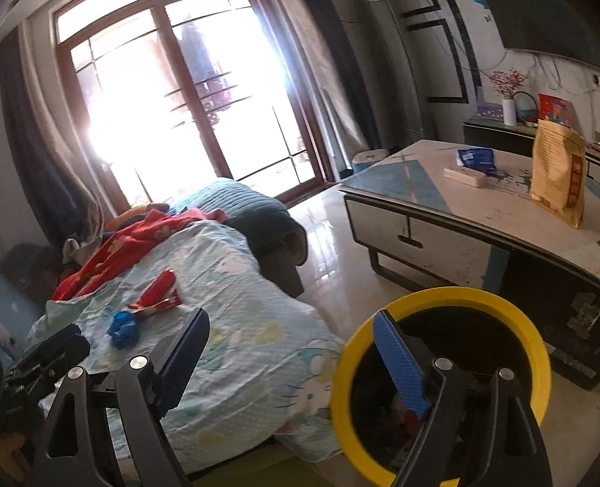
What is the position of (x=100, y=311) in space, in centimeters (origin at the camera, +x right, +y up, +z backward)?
(-47.4, -15.9, -42.5)

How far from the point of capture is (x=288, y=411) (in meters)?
0.20

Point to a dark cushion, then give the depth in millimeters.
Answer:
(253, 210), 892 millimeters

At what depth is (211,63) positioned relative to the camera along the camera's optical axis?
1.42 m

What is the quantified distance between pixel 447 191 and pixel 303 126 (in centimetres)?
158.1

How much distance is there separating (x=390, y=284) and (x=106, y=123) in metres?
2.06

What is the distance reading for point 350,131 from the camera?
1.79 metres

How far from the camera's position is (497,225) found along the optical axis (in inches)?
18.34

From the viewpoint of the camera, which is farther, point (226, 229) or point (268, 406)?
point (226, 229)

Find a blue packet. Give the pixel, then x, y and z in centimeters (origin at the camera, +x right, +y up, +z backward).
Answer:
[475, 156], at (64.5, 32.1, -69.0)

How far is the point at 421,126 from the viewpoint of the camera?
5.918ft

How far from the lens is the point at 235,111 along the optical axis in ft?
5.49

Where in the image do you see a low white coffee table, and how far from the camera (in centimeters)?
[473, 210], 54.6 centimeters

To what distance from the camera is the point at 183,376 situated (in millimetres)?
75

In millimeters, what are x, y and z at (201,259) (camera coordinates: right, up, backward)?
(-198, -32, -465)

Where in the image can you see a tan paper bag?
[559, 174]

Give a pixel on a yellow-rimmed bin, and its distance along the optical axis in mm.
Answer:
(445, 298), 289 mm

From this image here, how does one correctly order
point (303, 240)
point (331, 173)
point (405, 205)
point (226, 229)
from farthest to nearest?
1. point (331, 173)
2. point (303, 240)
3. point (405, 205)
4. point (226, 229)

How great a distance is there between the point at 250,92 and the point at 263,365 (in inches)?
78.57

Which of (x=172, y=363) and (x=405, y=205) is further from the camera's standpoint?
(x=405, y=205)

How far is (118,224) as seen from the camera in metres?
1.22

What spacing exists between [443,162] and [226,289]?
95.7 cm
